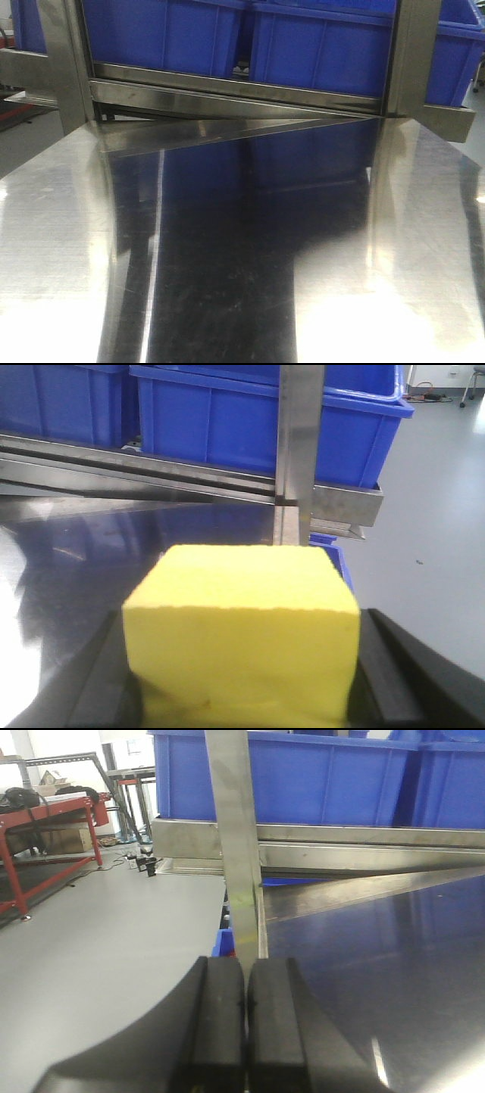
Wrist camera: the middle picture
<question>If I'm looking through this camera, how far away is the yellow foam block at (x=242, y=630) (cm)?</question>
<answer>approx. 7.9 centimeters</answer>
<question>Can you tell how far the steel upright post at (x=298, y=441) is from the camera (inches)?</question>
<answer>approx. 22.8 inches</answer>
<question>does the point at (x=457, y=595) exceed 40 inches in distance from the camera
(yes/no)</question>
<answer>yes</answer>
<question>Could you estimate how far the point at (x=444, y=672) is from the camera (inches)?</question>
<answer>approx. 3.0 inches</answer>
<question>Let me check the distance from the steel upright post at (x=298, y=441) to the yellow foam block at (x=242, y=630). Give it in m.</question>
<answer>approx. 0.532 meters</answer>
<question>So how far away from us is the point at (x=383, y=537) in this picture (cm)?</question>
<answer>approx. 193.0 centimeters</answer>
